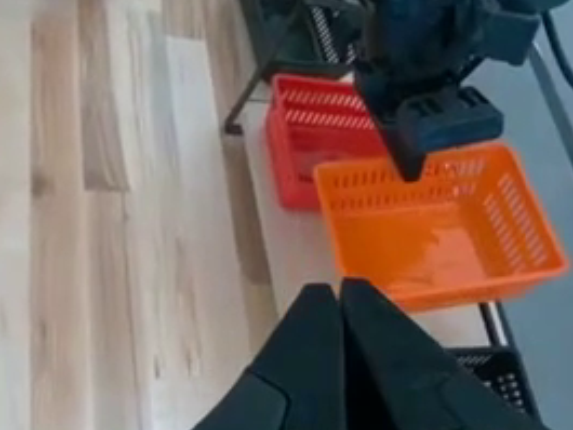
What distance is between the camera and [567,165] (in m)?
2.283

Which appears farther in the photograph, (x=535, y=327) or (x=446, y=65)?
(x=535, y=327)

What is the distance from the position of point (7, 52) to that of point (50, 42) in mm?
44

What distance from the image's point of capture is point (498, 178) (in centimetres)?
56.4

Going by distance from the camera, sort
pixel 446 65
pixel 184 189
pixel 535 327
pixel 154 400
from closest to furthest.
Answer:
pixel 446 65, pixel 154 400, pixel 184 189, pixel 535 327

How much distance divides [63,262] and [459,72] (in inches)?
13.10

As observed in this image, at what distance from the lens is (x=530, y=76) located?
7.992 feet

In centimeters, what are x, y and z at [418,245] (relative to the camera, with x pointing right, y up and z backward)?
(11.0, -2.5, -59.1)

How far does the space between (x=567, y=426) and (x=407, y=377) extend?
74.41 inches

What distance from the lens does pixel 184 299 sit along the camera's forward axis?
1.910ft

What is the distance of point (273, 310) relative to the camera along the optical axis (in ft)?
2.012

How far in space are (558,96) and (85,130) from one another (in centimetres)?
218.1

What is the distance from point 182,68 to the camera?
69.8 cm

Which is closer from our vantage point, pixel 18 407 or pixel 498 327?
pixel 18 407

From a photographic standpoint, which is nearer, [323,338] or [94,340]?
[323,338]

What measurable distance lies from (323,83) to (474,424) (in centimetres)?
57.8

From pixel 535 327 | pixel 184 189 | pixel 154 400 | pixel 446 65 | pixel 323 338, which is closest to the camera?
pixel 323 338

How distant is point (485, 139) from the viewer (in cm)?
42.3

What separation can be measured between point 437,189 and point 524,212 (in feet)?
0.250

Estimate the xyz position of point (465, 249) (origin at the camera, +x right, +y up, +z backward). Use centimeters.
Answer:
(14.9, -2.9, -59.1)

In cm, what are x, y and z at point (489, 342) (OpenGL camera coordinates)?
(18.8, -11.8, -66.0)

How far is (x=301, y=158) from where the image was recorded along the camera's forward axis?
64.8 centimetres

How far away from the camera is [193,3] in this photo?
74.7 centimetres
